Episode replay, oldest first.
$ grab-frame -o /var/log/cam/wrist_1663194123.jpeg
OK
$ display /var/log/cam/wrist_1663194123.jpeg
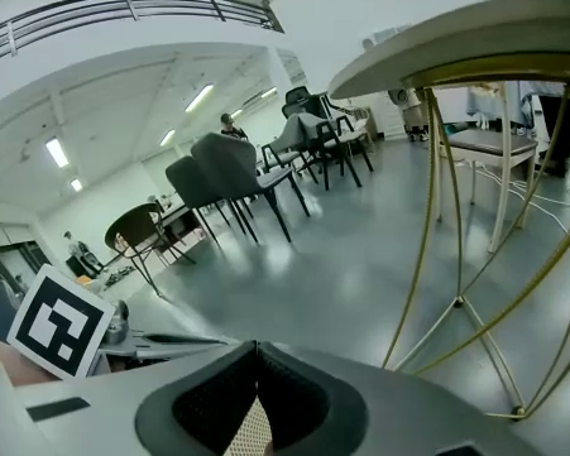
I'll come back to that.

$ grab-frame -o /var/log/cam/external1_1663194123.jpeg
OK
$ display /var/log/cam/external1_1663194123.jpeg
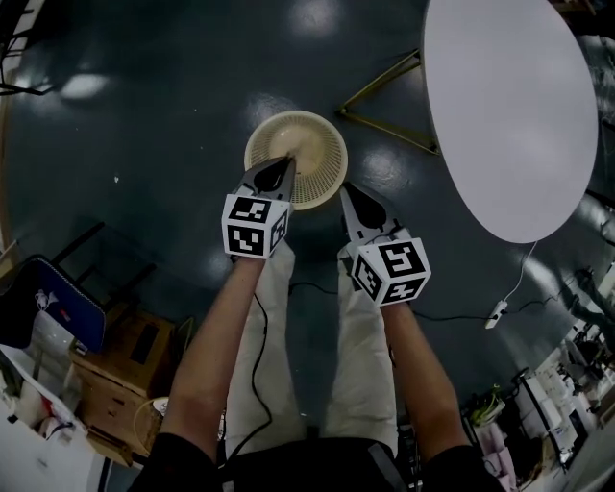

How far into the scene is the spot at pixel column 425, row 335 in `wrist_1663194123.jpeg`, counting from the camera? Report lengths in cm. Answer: Approximately 52.4 cm.
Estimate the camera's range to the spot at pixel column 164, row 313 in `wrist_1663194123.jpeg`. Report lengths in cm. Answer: Approximately 115.8 cm.
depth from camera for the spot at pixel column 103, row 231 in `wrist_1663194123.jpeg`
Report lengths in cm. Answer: Approximately 426.8 cm.
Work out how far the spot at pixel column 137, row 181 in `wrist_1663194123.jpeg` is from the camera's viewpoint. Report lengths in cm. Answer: Approximately 493.2 cm.
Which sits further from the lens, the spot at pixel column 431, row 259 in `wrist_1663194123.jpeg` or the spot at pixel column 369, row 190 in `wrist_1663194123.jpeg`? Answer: The spot at pixel column 369, row 190 in `wrist_1663194123.jpeg`.
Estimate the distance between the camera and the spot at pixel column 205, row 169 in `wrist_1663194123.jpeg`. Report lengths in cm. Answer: Approximately 118.3 cm.
